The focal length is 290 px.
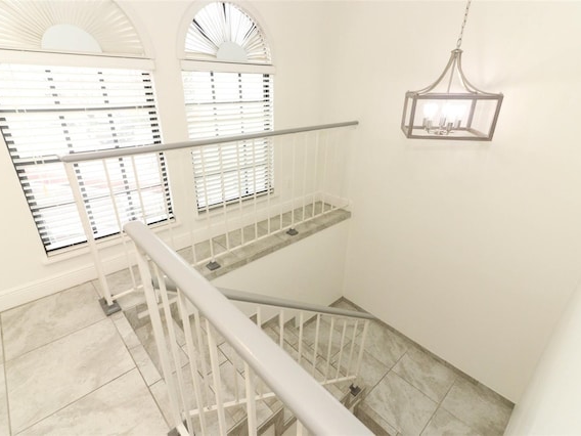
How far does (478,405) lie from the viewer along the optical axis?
8.75ft

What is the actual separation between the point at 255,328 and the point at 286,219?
2755 mm

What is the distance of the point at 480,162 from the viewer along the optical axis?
2.34m

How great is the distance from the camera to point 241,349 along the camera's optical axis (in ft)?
1.62

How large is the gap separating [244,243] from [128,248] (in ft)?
3.15

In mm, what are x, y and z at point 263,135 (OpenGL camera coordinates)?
(-209, 641, -2257)

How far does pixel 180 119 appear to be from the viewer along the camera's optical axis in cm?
237

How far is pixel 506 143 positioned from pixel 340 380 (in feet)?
7.37

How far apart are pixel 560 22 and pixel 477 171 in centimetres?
105

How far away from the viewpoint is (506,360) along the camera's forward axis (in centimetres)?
260

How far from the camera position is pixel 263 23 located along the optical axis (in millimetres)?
2571

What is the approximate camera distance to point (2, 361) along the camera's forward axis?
162cm

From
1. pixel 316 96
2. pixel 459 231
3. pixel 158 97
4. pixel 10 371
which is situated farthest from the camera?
pixel 316 96

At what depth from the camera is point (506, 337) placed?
255 centimetres

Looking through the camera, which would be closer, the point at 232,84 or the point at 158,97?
the point at 158,97

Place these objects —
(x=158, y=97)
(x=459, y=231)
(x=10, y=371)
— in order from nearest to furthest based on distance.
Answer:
(x=10, y=371) → (x=158, y=97) → (x=459, y=231)

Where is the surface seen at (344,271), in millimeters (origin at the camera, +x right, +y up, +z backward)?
(710, -706, -3780)

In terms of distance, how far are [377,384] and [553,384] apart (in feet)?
6.22

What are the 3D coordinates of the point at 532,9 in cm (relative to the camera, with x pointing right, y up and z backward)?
(162, 139, -189)

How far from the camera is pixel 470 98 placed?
159cm

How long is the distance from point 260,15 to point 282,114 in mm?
857

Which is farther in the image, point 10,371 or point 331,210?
point 331,210

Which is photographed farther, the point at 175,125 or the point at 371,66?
the point at 371,66
